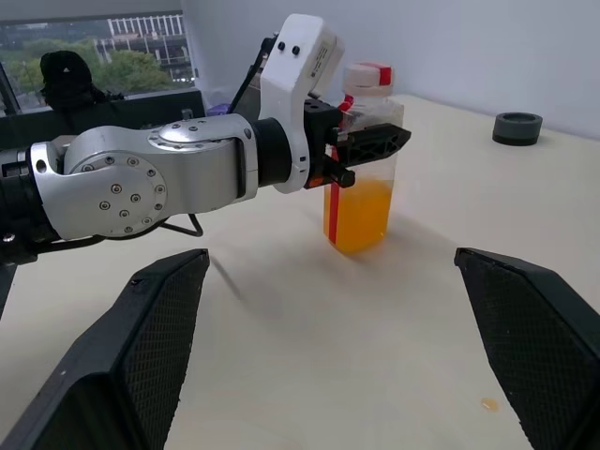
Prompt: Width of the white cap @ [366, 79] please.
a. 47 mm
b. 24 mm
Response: b

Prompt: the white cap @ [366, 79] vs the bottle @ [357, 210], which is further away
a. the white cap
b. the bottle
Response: b

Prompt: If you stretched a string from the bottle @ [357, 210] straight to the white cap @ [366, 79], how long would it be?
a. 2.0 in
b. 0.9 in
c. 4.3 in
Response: c

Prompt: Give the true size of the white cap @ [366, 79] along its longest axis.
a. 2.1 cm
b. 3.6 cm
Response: b

